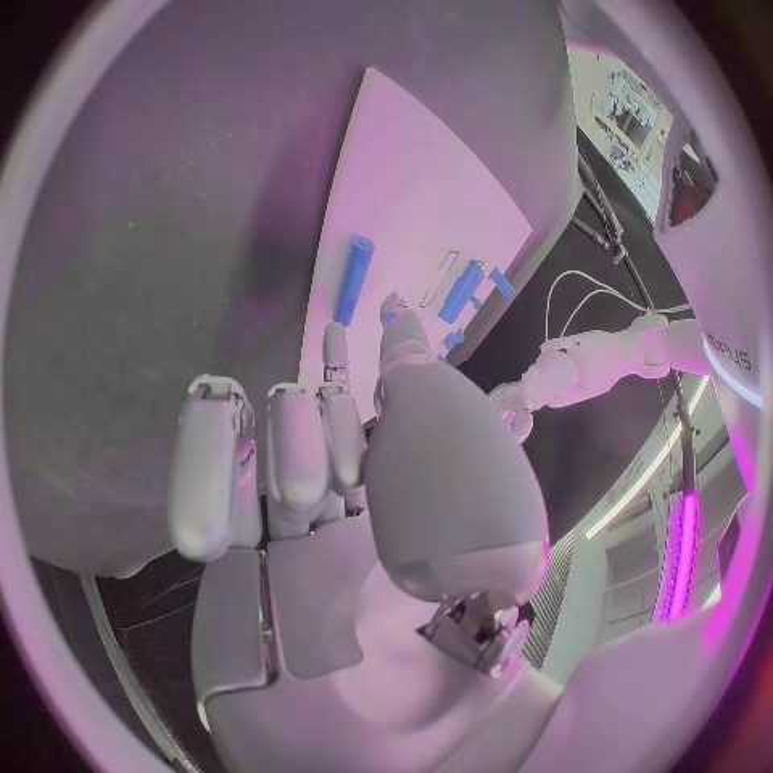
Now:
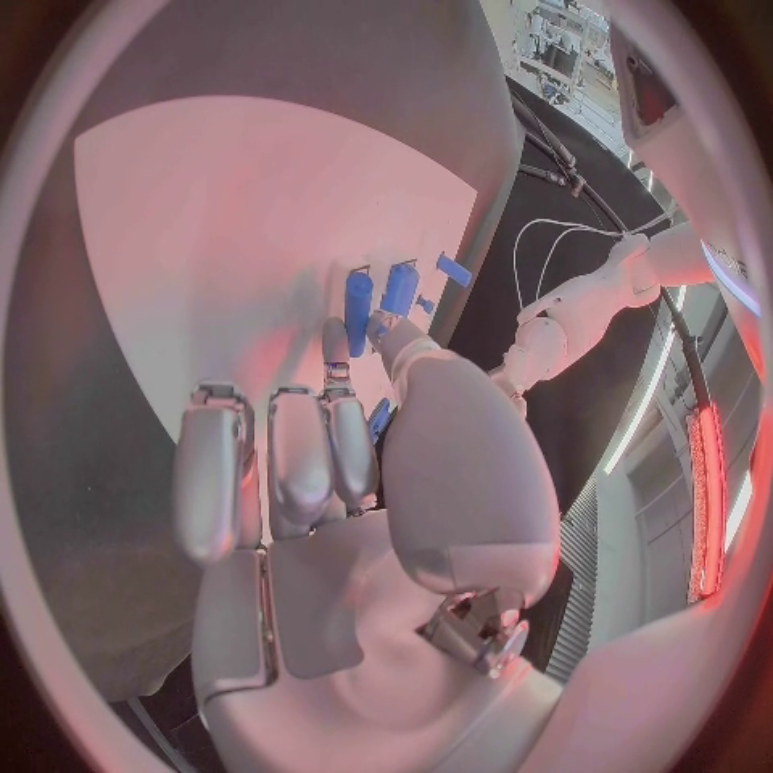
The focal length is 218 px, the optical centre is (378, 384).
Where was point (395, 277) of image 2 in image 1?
[469, 270]
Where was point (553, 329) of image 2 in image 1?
[568, 365]
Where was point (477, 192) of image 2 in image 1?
[532, 228]
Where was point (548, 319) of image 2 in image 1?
[566, 356]
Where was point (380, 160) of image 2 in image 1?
[484, 188]
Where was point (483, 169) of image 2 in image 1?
[541, 213]
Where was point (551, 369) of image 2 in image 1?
[560, 398]
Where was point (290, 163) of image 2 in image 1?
[447, 171]
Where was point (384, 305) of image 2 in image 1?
[458, 284]
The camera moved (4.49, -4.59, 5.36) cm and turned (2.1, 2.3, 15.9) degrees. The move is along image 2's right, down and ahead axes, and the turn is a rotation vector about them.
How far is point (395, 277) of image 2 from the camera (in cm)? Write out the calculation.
Match in image 1: (469, 270)
Lens distortion: too large to triangulate
Depth by eye: about 14.6 cm
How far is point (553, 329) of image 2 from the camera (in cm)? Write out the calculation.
Match in image 1: (568, 365)
Lens distortion: too large to triangulate
Depth by eye: about 27.5 cm
